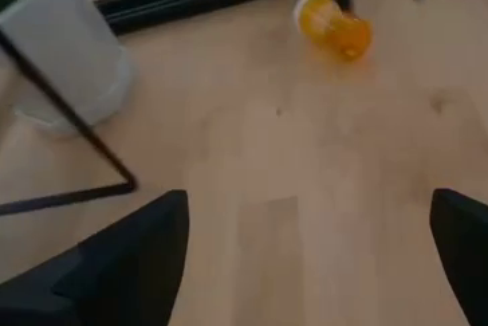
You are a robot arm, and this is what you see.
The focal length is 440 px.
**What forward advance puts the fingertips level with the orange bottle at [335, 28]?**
Around 29.8 cm to go.

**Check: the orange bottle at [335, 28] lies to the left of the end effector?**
no

